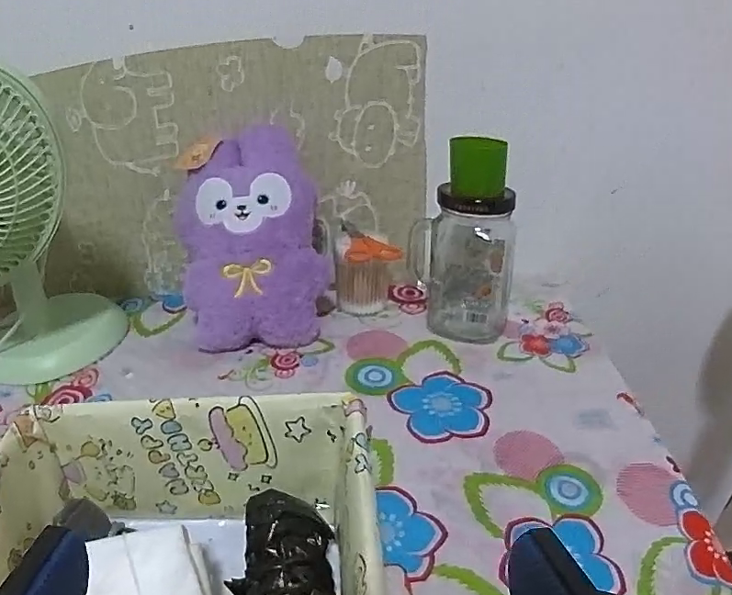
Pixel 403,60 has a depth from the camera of 21.8 in.
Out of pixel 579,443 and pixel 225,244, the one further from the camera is pixel 225,244.
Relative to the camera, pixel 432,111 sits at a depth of 22.8 in.
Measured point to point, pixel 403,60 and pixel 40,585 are 22.5 in apart.
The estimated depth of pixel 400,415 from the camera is 17.0 in.
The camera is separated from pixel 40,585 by 3.0 in.
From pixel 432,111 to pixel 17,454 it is 19.7 in.
